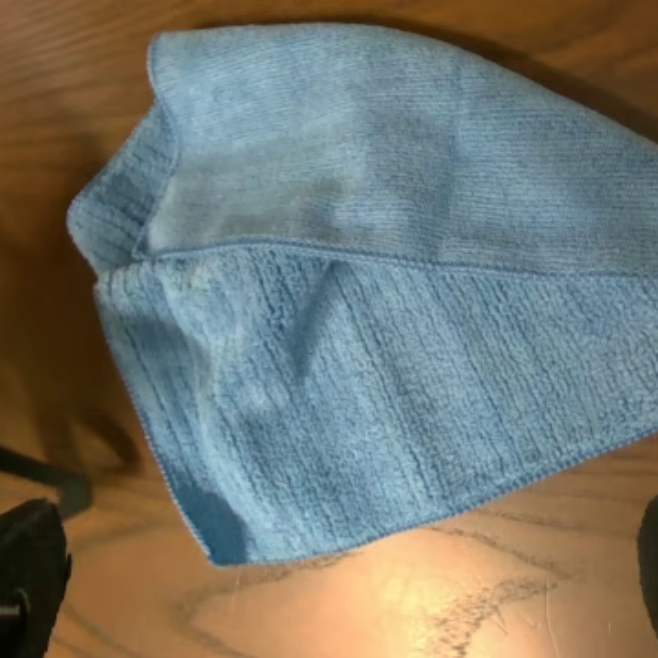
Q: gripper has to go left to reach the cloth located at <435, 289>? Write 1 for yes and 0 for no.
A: 0
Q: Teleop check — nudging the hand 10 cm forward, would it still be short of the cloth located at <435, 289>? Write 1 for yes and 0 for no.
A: 1
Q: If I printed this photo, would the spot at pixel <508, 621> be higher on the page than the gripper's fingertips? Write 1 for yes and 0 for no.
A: 0
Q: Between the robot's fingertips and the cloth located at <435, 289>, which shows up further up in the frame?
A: the cloth located at <435, 289>
